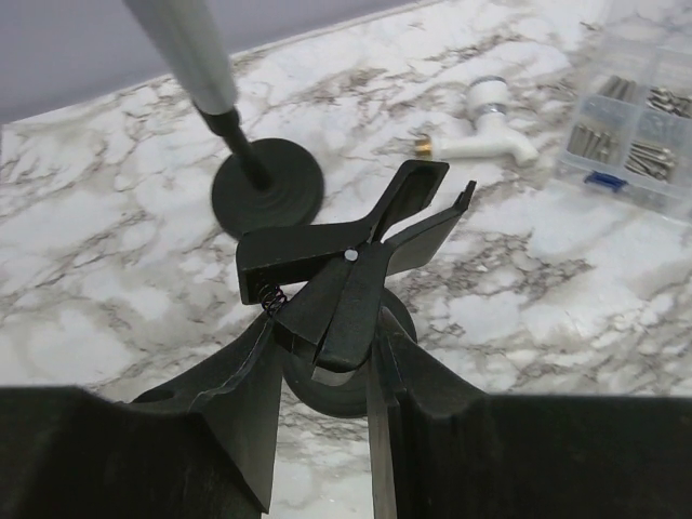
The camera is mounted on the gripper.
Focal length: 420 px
is the spot at pixel x=458, y=230 closer than 20 centimetres to the camera No.
At what distance from the camera does the spot at pixel x=661, y=149 appear in cm? A rough figure will do. 37
Distance of the spot at pixel x=661, y=149 relative to the spot at pixel x=234, y=178 in cm? A rough figure will do. 39
distance camera the spot at pixel x=234, y=178
(Unit: cm) A rough figure will do. 40
Quick sanity check: the spot at pixel x=102, y=378 more than 20 centimetres out from the camera? Yes.
Looking at this photo, what's the depth of the spot at pixel x=504, y=87 in cm? A rough figure will do. 38
Give the 3D distance separating the spot at pixel x=263, y=146 and the spot at pixel x=458, y=230. (Unit: cm) A rough figure will do. 20
